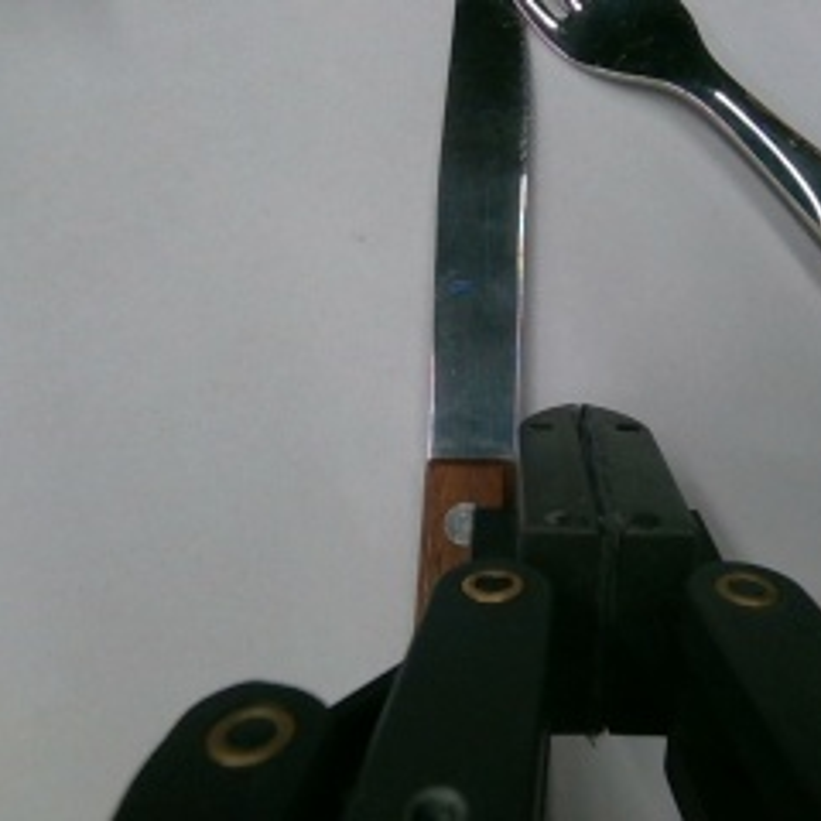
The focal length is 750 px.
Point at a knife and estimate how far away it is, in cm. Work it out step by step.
Location: (484, 121)
Edges: (436, 306), (521, 310)
Apparent size = √((521 - 436)² + (310 - 306)²) = 85 px
Actual size ≈ 1.3 cm
Depth = focal length · actual size / apparent size = 750 · 1.3 / 85 = 11.5 cm
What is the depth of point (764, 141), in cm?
12.0
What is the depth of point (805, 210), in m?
0.116
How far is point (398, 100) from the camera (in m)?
0.128
